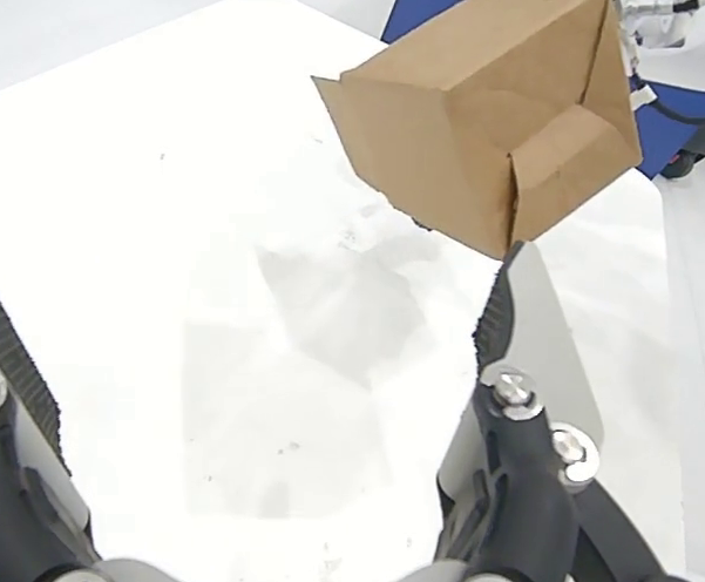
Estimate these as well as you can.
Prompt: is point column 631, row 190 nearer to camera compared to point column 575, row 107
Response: No.

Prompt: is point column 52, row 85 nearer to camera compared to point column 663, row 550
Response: No.

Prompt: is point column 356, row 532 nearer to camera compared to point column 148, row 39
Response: Yes.

